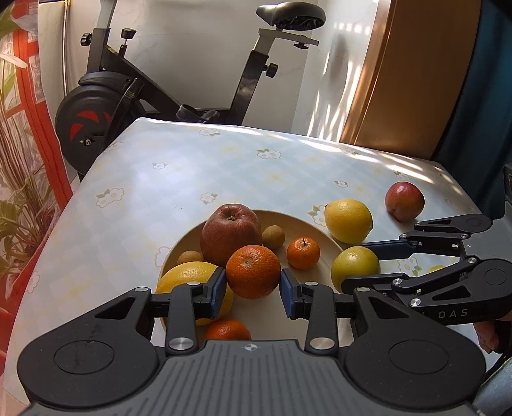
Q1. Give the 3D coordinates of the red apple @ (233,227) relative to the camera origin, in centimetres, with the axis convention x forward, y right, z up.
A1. (21.1, -1.6, -0.9)

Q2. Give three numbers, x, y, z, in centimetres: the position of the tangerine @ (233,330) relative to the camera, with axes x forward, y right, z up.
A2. (16.8, -1.4, -8.7)

